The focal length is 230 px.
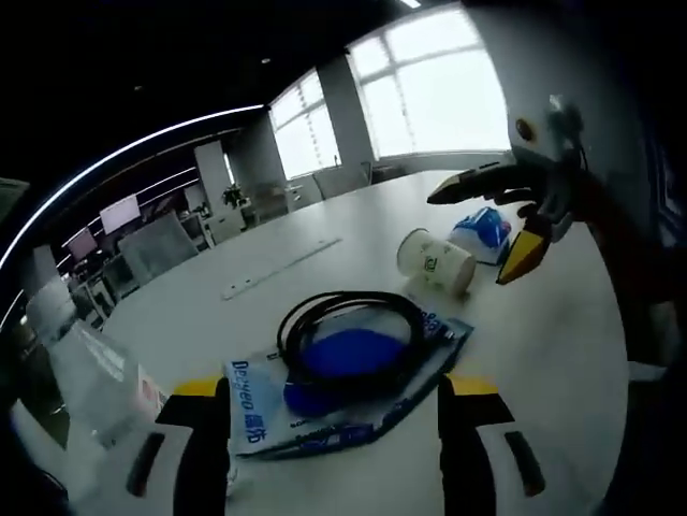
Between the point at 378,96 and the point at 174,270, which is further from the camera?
the point at 378,96

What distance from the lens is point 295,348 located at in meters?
0.207

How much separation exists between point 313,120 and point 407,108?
1.791 m

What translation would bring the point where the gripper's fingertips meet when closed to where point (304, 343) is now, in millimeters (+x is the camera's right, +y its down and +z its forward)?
(-32, 20, 94)

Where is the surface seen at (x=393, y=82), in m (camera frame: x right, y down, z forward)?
(0.656, -2.298, 1.979)

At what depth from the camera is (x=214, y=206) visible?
483.6 cm

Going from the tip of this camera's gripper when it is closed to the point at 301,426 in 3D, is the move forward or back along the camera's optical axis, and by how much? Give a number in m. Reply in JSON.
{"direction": "forward", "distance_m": 0.019}

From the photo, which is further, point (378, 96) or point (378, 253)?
point (378, 96)

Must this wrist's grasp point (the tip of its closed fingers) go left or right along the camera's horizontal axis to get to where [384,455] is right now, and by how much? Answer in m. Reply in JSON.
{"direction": "right", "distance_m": 0.034}

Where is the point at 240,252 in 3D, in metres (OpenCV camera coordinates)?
(-0.309, -0.064, 0.669)

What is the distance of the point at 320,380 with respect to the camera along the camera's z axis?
16.7cm

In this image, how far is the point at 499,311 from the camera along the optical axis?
0.207 metres

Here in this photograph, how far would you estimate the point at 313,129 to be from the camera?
10.862 ft

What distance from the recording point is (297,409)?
6.22 inches

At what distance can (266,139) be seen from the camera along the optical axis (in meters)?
4.312

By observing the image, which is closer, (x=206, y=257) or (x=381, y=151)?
(x=206, y=257)

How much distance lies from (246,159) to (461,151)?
5.371m

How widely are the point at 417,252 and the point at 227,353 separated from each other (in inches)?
10.79

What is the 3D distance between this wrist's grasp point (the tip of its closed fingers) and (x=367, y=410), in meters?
0.063

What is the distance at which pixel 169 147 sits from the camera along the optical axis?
10.926ft

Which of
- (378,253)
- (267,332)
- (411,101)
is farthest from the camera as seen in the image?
(411,101)

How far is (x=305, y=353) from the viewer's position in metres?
0.207

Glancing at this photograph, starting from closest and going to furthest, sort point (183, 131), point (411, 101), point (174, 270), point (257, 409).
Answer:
point (257, 409) < point (174, 270) < point (411, 101) < point (183, 131)

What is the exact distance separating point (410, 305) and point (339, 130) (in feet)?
11.261

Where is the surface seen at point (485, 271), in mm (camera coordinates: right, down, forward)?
(212, -1, 280)

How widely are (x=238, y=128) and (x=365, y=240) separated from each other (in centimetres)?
595.4

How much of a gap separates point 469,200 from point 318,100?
138.45 inches
